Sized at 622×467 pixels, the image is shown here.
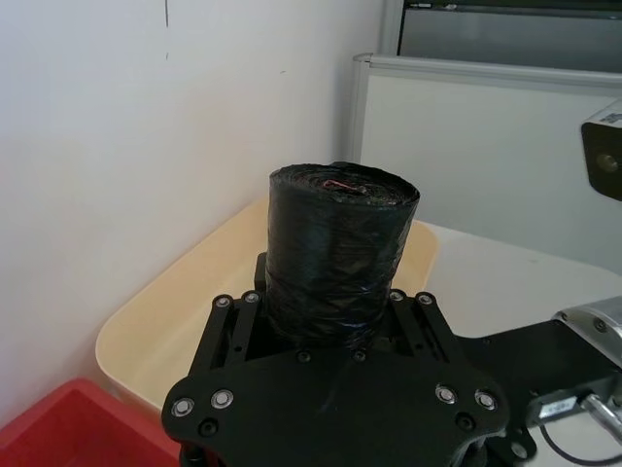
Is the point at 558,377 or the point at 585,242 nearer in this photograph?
the point at 558,377

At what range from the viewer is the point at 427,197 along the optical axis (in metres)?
0.940

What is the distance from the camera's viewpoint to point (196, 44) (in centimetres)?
40.6

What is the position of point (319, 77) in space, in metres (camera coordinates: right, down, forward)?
(0.017, -0.307, 0.746)

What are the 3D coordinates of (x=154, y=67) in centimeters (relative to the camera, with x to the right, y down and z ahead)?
(-14.9, -15.9, 36.2)

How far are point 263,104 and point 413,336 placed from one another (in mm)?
496

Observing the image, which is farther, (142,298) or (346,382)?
(142,298)

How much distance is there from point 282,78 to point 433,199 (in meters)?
0.509

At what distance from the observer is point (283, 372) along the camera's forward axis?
12.0cm

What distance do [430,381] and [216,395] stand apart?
0.064 meters

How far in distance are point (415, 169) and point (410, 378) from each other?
0.859 metres

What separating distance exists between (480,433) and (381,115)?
87.0cm

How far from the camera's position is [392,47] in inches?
46.29

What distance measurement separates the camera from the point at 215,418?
4.12 inches

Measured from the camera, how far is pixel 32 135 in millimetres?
272

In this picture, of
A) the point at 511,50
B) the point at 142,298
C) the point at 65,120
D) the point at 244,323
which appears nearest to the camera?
the point at 244,323

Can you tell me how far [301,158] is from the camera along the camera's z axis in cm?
76.3

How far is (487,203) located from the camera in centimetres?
89.6

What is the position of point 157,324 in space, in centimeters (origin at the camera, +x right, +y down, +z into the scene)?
(-17.1, 10.1, 42.7)

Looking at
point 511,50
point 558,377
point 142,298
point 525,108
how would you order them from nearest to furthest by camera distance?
point 558,377
point 142,298
point 525,108
point 511,50

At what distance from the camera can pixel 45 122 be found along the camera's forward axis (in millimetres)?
278

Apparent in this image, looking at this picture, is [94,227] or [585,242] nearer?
[94,227]

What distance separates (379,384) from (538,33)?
128.3 centimetres
